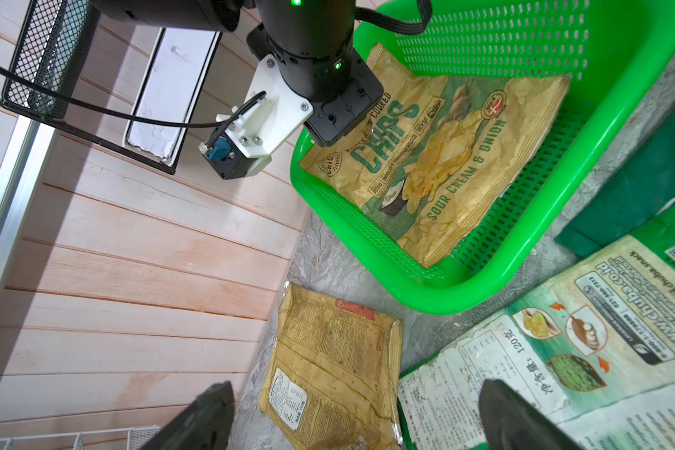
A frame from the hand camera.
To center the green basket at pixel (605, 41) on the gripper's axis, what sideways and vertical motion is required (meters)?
It's 0.183 meters right and 0.122 meters up.
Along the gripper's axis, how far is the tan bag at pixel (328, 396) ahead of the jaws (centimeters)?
16.6 centimeters along the approach axis.
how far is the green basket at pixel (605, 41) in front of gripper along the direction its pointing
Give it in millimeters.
172 millimeters more.
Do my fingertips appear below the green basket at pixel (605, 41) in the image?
Yes.
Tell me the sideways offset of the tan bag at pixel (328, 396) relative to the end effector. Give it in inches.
Estimate: 1.6 inches left.
